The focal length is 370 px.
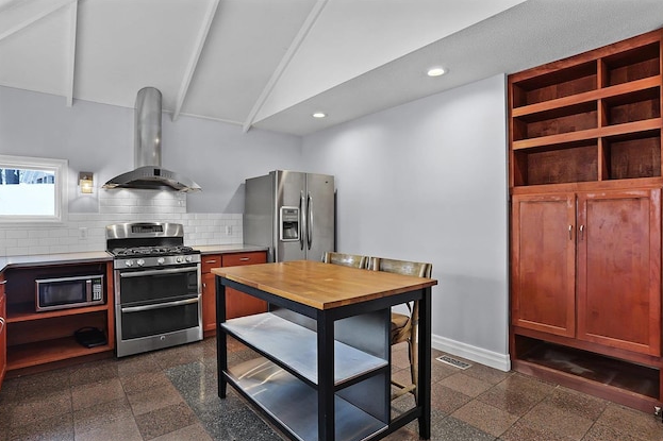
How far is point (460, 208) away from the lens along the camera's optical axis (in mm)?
3446

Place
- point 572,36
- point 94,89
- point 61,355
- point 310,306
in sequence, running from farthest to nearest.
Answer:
point 94,89, point 61,355, point 572,36, point 310,306

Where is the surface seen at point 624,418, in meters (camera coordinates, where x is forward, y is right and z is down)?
(2.36, 1.85, 1.25)

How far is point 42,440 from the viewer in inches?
84.2

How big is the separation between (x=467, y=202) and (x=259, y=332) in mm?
2138

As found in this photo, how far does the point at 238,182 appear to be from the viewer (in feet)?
16.4

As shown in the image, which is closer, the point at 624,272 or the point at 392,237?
the point at 624,272

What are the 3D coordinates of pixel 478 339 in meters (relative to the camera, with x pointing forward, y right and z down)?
(3.32, 1.30, 1.06)

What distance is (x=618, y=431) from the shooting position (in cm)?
221

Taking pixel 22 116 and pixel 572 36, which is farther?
pixel 22 116

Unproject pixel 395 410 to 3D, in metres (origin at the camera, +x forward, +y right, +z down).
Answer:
(2.40, 0.41, 1.22)

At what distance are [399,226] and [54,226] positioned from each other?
348 cm

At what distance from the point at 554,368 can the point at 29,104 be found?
5.25 m

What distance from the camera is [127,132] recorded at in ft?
13.7

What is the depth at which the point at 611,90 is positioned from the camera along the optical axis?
2616mm

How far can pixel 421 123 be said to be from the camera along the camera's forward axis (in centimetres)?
379

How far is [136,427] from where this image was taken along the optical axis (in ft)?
7.45

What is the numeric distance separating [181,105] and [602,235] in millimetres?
4216

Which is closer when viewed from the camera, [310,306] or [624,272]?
[310,306]

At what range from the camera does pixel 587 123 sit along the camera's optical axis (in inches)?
118

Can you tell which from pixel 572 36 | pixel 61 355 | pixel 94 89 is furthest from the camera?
pixel 94 89

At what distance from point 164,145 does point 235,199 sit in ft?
3.54

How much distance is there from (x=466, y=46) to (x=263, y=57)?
207 cm
